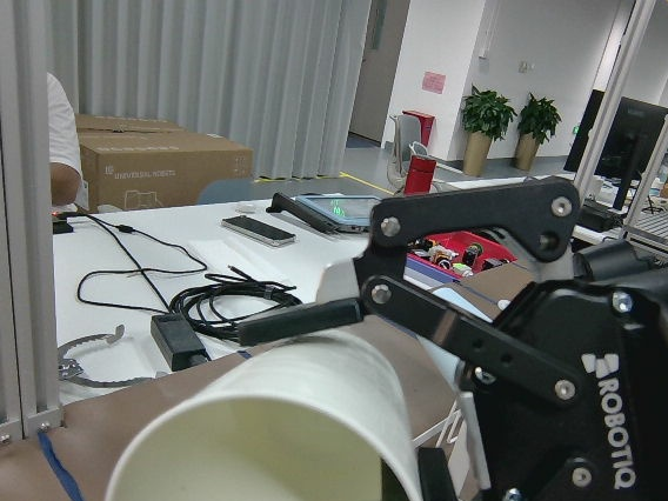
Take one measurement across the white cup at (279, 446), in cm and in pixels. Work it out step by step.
Real span ≈ 7.4 cm
Endpoints: (127, 447), (410, 446)
Span in pixels = √((410 - 127)² + (447 - 446)²) = 283 px
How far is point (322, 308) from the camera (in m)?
0.159
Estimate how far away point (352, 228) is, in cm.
137.1
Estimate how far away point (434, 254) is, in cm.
127.9
